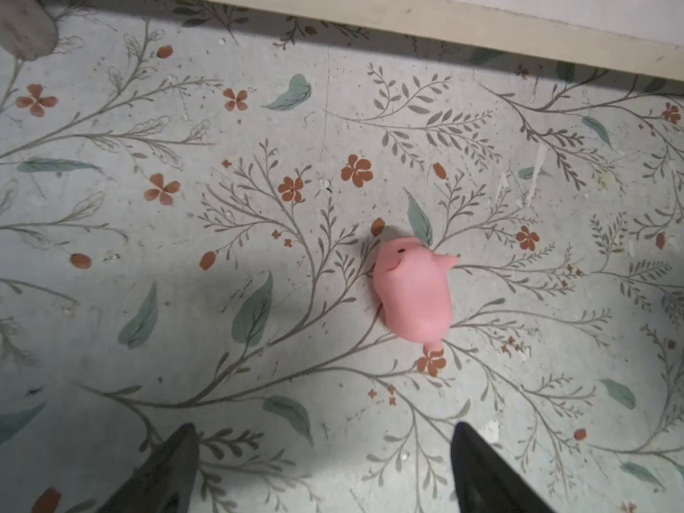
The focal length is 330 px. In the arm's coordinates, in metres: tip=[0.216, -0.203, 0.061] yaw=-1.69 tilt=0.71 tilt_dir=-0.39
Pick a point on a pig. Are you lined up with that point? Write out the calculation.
Pig: pixel (411, 289)
Going straight down, the gripper lands at: (295, 407)
Gap right in the picture ≈ 0.045 m
Gap up in the picture ≈ 0.047 m
Picture right, in the arm's axes = (cos(yaw), sin(yaw)) = (cos(-1.69), sin(-1.69)) = (-0.119, -0.993)
Picture up, in the arm's axes = (-sin(yaw), cos(yaw)) = (0.993, -0.119)
Move = gap right · picture right + gap up · picture up = 0.045 · (-0.119, -0.993) + 0.047 · (0.993, -0.119) = (0.041, -0.050) m
Goal = tip + move = (0.216, -0.203) + (0.041, -0.050) = (0.257, -0.253) m
Length of the move = √(0.041² + (-0.050)²) = 0.065 m
Lined up (within 0.02 m)? 0.065 ≥ 0.02, so no
